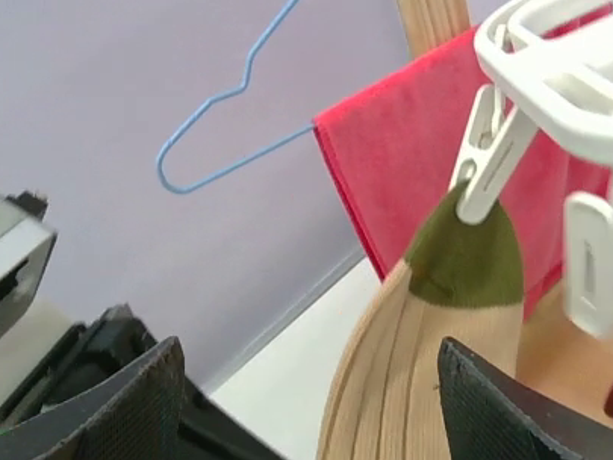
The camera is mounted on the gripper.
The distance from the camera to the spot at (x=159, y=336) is 30.1 in.
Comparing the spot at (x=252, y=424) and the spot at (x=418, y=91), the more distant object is the spot at (x=252, y=424).
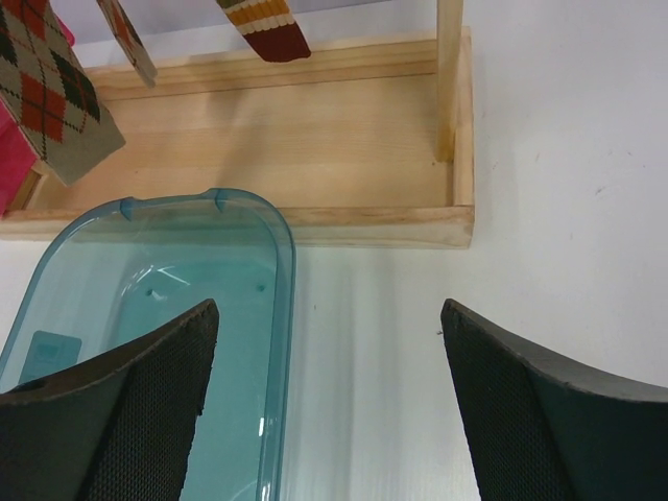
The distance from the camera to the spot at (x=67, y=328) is 15.1 in.
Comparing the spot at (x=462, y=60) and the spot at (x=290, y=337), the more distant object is the spot at (x=462, y=60).
